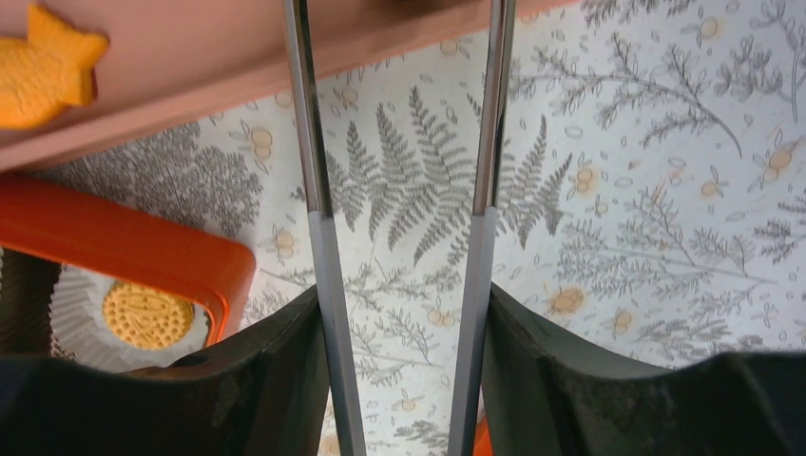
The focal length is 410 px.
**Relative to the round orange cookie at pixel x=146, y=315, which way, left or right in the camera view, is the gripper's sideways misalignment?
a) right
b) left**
a

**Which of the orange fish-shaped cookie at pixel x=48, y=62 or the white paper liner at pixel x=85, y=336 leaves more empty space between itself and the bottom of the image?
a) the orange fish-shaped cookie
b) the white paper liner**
a

